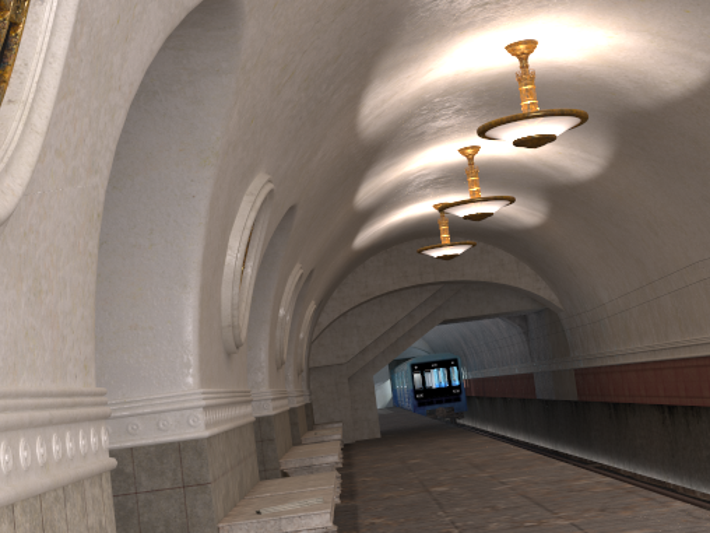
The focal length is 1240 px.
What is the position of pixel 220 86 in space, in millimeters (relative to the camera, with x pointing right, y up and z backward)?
(-661, 885, -6112)

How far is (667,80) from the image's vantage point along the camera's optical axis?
11.7m

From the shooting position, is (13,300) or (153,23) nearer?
(13,300)

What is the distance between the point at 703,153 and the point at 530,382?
2001 cm

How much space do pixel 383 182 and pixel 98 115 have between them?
12.4 metres

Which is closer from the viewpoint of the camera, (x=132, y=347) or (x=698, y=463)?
(x=132, y=347)

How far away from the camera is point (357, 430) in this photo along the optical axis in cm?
2750

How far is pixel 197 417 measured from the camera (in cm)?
664

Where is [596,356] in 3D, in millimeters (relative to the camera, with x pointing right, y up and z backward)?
(4599, -1706, -23477)

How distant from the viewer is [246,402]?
953cm

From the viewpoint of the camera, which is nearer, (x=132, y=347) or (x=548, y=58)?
(x=132, y=347)

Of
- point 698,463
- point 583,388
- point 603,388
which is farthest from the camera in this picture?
point 583,388

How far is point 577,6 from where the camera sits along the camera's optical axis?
33.2ft

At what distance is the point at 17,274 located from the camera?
3.04m

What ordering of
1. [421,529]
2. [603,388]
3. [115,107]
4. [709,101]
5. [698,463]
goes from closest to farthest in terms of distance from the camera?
[115,107], [421,529], [709,101], [698,463], [603,388]

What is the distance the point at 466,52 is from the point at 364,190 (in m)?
4.87

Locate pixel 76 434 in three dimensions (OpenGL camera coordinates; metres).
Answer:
(-0.79, -0.47, -3.54)

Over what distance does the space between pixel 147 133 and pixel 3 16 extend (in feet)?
11.8

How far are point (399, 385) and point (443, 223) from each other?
39242mm

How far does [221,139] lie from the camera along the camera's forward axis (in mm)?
6388

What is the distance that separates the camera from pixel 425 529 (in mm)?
9463

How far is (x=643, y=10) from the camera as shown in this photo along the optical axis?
10091 millimetres

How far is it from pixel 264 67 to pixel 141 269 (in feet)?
4.13
